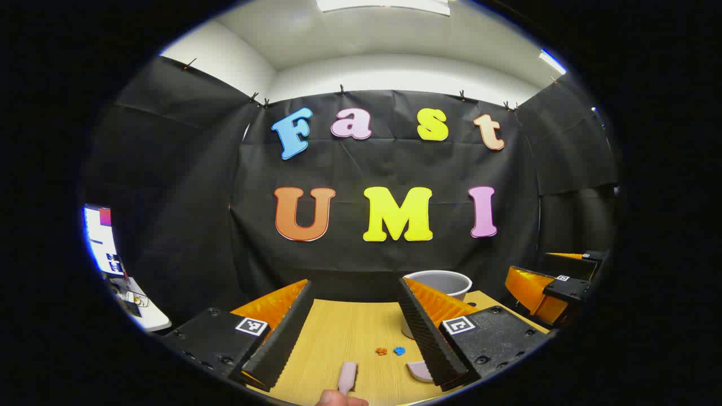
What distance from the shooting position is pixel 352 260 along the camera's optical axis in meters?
0.78

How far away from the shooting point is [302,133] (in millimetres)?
926

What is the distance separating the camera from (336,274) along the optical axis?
0.76m

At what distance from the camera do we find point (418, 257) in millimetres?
799

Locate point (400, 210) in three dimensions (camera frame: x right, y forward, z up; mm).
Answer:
(188, 844, -24)

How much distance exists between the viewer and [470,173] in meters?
0.84

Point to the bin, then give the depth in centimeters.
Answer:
[443, 281], 52.1 centimeters

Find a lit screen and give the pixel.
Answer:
(102, 239)

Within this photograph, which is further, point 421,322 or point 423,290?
point 423,290

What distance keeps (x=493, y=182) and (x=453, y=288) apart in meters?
0.70

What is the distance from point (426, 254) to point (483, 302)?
1.373ft

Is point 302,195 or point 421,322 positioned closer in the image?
point 421,322

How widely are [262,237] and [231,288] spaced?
16.52 inches

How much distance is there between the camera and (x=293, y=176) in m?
0.87

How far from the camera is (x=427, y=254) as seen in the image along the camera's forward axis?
31.66 inches

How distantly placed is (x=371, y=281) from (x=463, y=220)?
56.4 centimetres

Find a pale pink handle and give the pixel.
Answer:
(347,376)

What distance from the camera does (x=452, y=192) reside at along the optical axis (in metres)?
0.84

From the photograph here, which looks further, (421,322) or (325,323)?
(325,323)

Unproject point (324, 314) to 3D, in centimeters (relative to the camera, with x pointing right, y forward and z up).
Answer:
(-14.3, 57.5, -48.2)

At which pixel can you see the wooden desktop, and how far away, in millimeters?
(338, 332), 460 millimeters

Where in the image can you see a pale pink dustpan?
[418,370]
